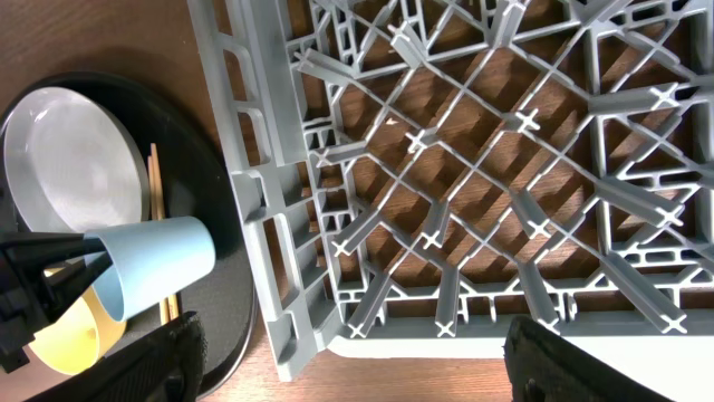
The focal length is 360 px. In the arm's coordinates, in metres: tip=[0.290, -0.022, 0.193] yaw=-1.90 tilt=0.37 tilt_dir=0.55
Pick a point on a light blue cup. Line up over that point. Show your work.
Light blue cup: at (160, 250)
Spot straight below the gripper: (426, 201)
Offset right in the image ~ -0.206 m
Offset up in the image ~ -0.045 m
Image right, in the arm's axes = (cos(yaw), sin(yaw)) = (cos(-1.90), sin(-1.90)) = (-0.323, -0.946)
Image up, in the arm's axes = (-sin(yaw), cos(yaw)) = (0.946, -0.323)
Move = offset right * image right + offset up * image up = -0.206 * (-0.323, -0.946) + (-0.045) * (0.946, -0.323) = (0.024, 0.209) m
Goal = tip + move = (0.290, -0.022) + (0.024, 0.209) = (0.314, 0.187) m
Distance to move = sqrt(0.024**2 + 0.209**2) = 0.210 m
Already lined up (within 0.02 m)? 0.210 >= 0.02, so no
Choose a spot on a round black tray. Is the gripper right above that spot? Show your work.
Round black tray: at (219, 296)
Spot straight below the gripper: (426, 201)
Offset right in the image ~ -0.204 m
Offset up in the image ~ -0.115 m
Image right, in the arm's axes = (cos(yaw), sin(yaw)) = (cos(-1.90), sin(-1.90)) = (-0.323, -0.946)
Image up, in the arm's axes = (-sin(yaw), cos(yaw)) = (0.946, -0.323)
Move = offset right * image right + offset up * image up = -0.204 * (-0.323, -0.946) + (-0.115) * (0.946, -0.323) = (-0.043, 0.230) m
Goal = tip + move = (0.290, -0.022) + (-0.043, 0.230) = (0.247, 0.208) m
Distance to move = sqrt((-0.043)**2 + 0.230**2) = 0.234 m
Lined up (within 0.02 m)? 0.234 >= 0.02, so no
